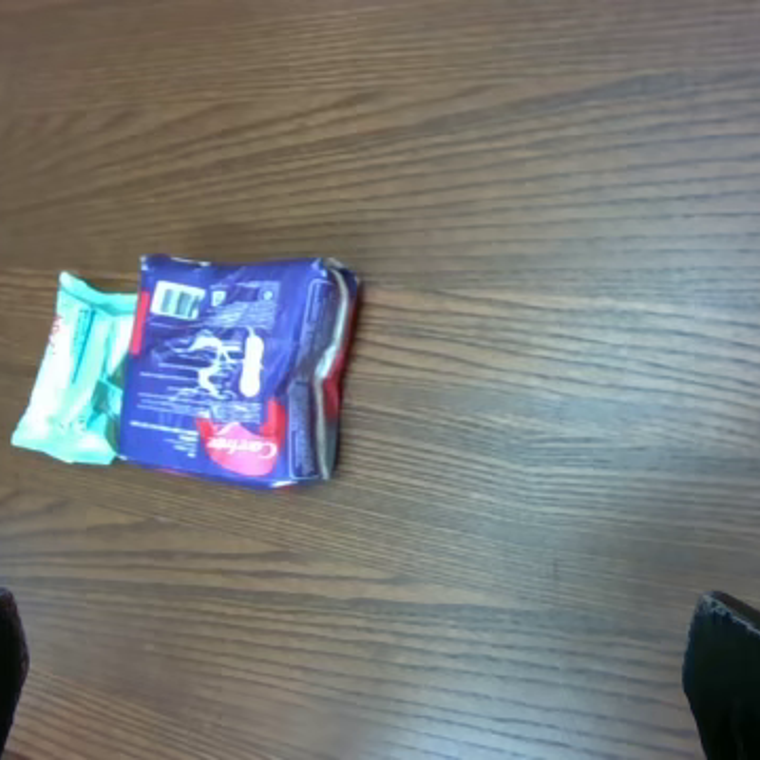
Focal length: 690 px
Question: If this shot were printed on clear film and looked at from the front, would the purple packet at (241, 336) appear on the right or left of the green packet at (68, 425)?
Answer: right

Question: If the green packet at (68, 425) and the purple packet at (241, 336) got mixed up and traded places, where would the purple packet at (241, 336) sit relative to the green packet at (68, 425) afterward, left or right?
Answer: left

